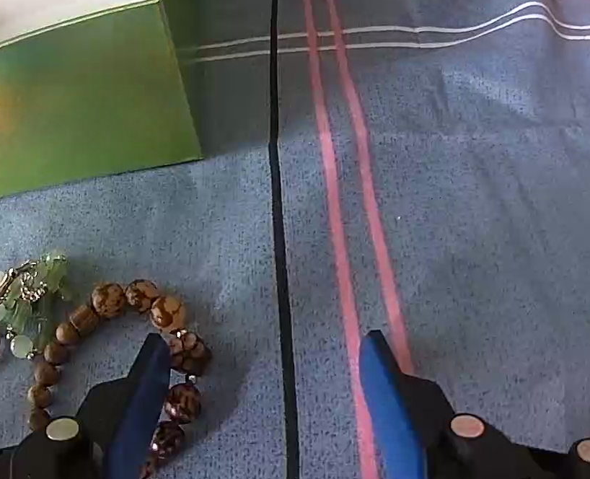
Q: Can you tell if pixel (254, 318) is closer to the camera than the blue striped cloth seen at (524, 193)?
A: yep
